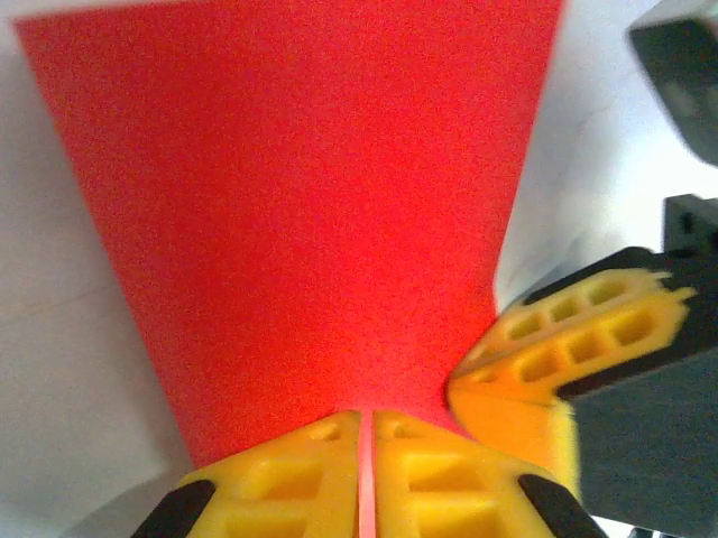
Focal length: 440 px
Which of the spot at pixel (507, 48) or the spot at pixel (136, 98) is the shorter distance from the camera? Reply in plain English. Answer: Looking at the spot at pixel (507, 48) and the spot at pixel (136, 98), what sits nearer the lens is the spot at pixel (136, 98).
Okay, the spot at pixel (594, 234) versus the spot at pixel (222, 232): which one's closer to the camera? Reply in plain English. Answer: Between the spot at pixel (594, 234) and the spot at pixel (222, 232), the one that comes first in depth is the spot at pixel (222, 232).
Tell me how far it is between the spot at pixel (466, 110) and the spot at pixel (450, 139). Roughly is fine. Reply in plain English. Answer: The segment joining the spot at pixel (466, 110) and the spot at pixel (450, 139) has a length of 1 cm.
